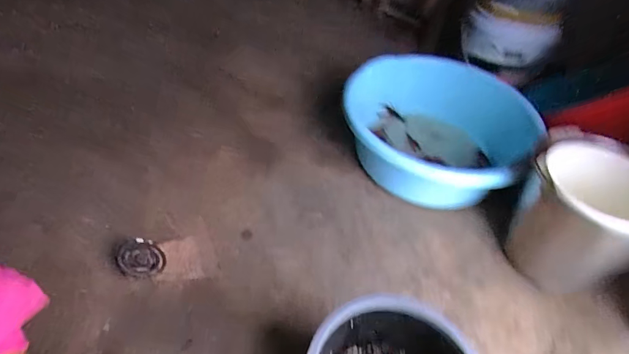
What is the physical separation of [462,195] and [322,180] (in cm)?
38.7

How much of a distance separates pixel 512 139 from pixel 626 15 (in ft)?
1.514

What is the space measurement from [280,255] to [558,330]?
672mm

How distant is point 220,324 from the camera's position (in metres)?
0.840

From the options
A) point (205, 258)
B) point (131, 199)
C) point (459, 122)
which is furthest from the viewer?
point (459, 122)

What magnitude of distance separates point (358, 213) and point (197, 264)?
0.437 meters

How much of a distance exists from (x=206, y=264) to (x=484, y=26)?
1147 mm

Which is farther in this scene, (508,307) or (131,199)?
(131,199)

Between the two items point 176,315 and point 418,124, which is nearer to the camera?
point 176,315

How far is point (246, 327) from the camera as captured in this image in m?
0.843

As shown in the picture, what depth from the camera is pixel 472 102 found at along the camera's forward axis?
119.5 centimetres

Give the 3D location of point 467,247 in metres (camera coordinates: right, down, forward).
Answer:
(0.409, 0.188, 1.014)

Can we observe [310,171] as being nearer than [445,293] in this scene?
No

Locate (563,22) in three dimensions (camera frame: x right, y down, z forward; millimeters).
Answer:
(768, -476, 1166)

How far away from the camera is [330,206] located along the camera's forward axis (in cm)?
107.1

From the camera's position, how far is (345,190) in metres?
1.098

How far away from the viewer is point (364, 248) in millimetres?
975

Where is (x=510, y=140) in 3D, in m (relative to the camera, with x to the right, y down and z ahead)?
(0.619, -0.115, 1.194)

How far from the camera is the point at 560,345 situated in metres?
0.850

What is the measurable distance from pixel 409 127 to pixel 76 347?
1.098 m

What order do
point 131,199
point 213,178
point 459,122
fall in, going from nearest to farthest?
point 131,199, point 213,178, point 459,122

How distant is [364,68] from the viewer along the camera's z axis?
1194mm

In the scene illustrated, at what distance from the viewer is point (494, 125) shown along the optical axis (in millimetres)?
1200
